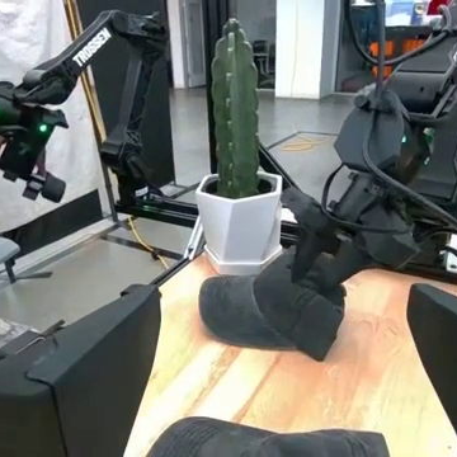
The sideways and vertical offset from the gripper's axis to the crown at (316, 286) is 8.2 centimetres to the right and 18.7 centimetres down.
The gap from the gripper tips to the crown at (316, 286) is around 41.3 centimetres.
